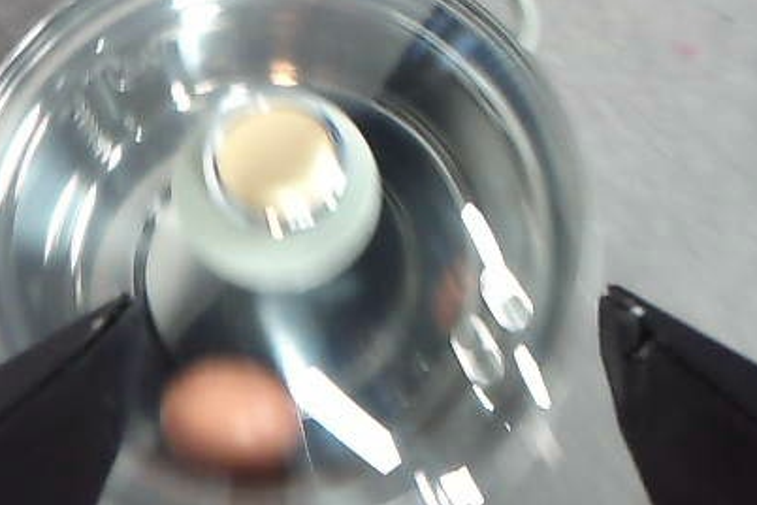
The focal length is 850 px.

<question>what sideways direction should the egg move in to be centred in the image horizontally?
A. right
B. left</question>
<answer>A</answer>
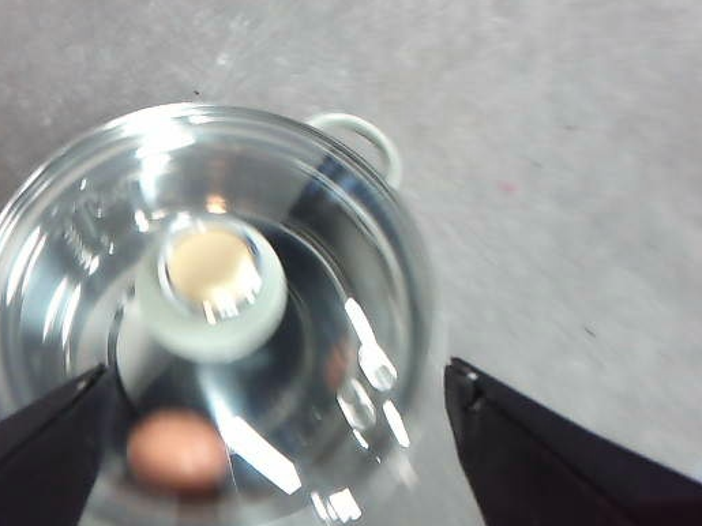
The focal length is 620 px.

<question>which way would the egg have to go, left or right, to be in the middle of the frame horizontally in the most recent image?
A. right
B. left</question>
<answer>A</answer>
